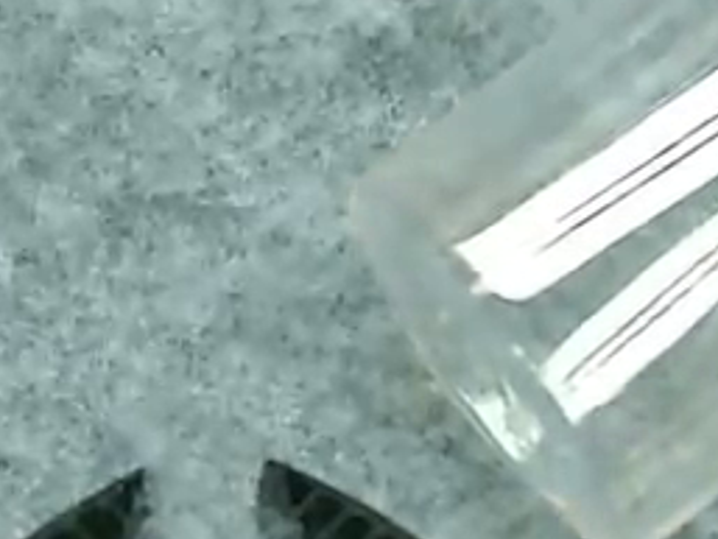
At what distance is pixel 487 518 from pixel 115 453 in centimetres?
4.0

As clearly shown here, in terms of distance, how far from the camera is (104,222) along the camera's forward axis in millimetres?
136

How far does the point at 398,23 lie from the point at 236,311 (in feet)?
0.120

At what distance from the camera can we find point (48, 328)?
135 mm

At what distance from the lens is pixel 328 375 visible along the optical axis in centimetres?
13.6

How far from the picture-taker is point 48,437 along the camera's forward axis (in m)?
0.133

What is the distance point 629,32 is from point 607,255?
25 mm

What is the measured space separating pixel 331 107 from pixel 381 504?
4.4cm

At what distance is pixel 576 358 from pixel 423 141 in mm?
29

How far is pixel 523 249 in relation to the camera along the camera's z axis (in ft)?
0.455

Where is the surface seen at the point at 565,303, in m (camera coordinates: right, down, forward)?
(0.022, 0.004, 0.138)

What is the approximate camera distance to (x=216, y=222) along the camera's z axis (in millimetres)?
137

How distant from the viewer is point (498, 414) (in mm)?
137

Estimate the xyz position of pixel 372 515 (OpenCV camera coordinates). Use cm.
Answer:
(0.1, 2.3, 11.9)

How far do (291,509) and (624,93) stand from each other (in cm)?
5.8

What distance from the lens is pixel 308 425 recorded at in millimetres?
135

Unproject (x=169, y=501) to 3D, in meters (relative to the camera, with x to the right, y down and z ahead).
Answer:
(-0.020, 0.025, 0.133)

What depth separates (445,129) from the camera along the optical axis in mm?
140
